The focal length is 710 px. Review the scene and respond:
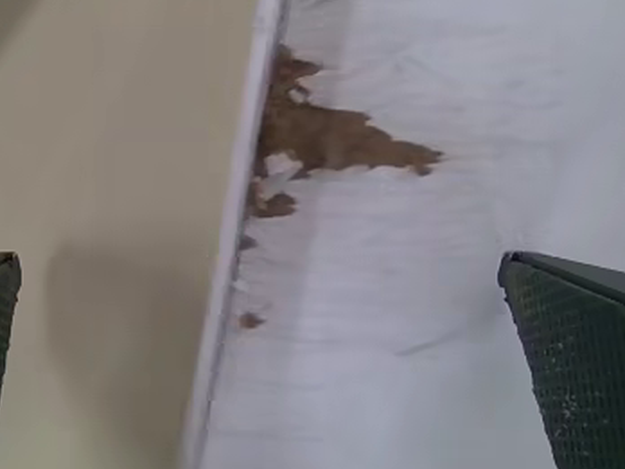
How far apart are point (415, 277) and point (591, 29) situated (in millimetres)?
51

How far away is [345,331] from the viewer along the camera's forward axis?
11.4 cm

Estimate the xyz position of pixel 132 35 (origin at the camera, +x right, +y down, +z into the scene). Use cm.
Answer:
(-3.0, -3.4, 11.7)

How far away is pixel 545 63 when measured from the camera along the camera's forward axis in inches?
4.84

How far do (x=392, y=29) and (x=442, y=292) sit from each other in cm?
4.3

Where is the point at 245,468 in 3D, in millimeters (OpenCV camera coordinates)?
(-11, 36, 111)

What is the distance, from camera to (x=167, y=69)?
0.12 meters

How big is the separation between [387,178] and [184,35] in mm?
41

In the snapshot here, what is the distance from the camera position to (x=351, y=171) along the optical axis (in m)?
0.12

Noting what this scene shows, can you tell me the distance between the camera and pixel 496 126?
0.396 ft

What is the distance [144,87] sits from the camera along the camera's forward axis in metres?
0.12

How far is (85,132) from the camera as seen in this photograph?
115 millimetres

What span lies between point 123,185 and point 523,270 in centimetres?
6.2

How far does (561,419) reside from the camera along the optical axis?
0.09m

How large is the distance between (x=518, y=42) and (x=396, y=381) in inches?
2.32

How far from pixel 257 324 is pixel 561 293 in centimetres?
4.4

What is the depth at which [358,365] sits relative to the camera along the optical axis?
0.11 m

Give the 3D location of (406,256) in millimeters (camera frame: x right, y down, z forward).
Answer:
(15, 3, 116)
